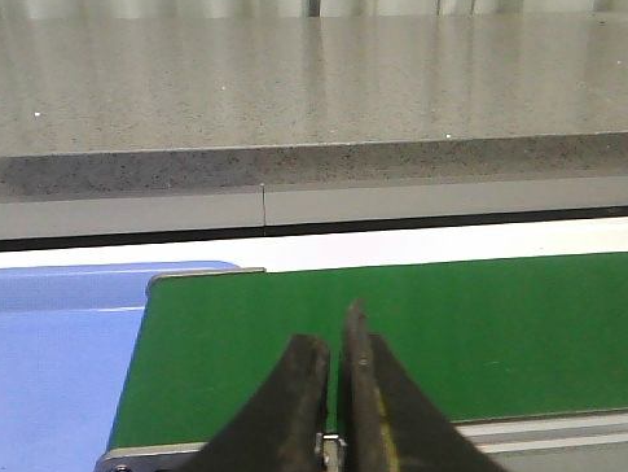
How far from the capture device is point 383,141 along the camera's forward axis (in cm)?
58.9

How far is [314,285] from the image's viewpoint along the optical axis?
42.6 cm

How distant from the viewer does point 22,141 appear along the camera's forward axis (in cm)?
59.5

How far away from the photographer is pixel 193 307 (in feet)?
1.334

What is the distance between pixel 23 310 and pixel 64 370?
0.090 meters

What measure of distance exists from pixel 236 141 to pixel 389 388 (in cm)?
51.8

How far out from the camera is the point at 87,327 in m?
0.497

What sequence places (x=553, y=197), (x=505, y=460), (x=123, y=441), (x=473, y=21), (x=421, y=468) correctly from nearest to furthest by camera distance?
(x=421, y=468)
(x=123, y=441)
(x=505, y=460)
(x=553, y=197)
(x=473, y=21)

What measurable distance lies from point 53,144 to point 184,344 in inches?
12.01

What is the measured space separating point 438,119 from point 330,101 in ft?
0.415

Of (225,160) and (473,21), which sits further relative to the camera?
(473,21)

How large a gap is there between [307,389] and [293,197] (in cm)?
51.9

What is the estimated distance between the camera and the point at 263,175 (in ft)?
1.952

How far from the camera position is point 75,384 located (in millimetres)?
443

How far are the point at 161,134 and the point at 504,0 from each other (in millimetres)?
784

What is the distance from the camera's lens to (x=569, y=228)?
2.047 ft

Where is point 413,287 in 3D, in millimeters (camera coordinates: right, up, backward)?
(66, -34, -420)

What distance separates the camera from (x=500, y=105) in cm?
67.6

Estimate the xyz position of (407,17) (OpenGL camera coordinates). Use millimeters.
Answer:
(168, 392, -1135)

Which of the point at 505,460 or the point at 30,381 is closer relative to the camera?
the point at 505,460

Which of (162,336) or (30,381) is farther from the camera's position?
(30,381)

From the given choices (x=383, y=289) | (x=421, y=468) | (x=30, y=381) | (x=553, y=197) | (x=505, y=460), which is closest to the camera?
(x=421, y=468)

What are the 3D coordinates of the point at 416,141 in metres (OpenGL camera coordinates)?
(0.096, 0.088, -0.589)
